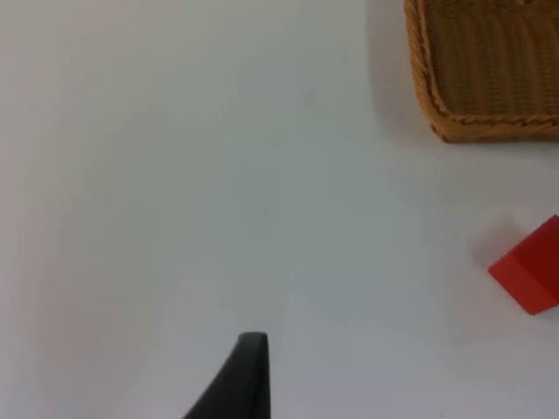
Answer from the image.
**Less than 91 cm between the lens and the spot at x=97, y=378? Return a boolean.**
True

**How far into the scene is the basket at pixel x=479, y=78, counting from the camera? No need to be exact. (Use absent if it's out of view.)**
48 cm.

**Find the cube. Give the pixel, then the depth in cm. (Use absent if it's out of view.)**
x=530, y=275, 36 cm

